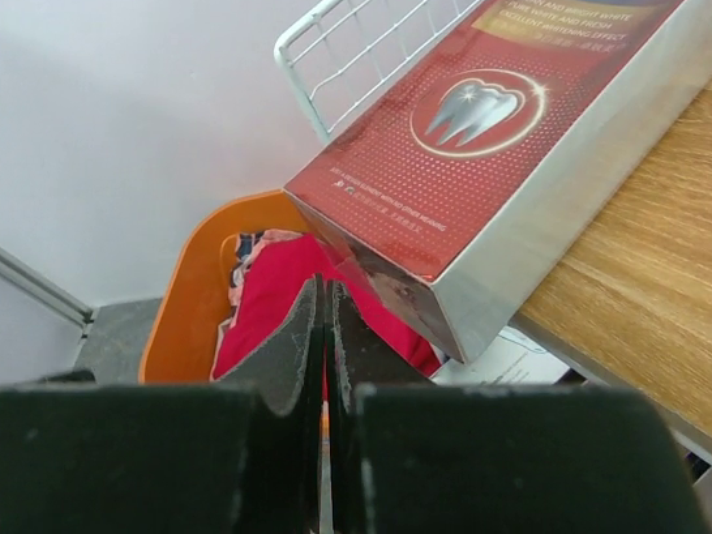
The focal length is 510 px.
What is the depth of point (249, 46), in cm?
47.1
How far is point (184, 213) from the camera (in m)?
0.681
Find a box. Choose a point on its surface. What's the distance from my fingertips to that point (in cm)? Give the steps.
Where the fingertips would meet: at (325, 293), depth ~ 14.9 cm
Box: at (458, 188), depth ~ 11.7 cm
Ahead = object depth - fingertip depth = 11.7 - 14.9 = -3.2 cm
Right of the fingertips ~ 3.1 cm
Down from the fingertips ~ -2.8 cm
Total distance = sqrt(ahead**2 + right**2 + down**2) = sqrt((-3.2)**2 + 3.1**2 + (-2.8)**2) = 5.3 cm
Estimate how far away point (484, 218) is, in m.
0.108
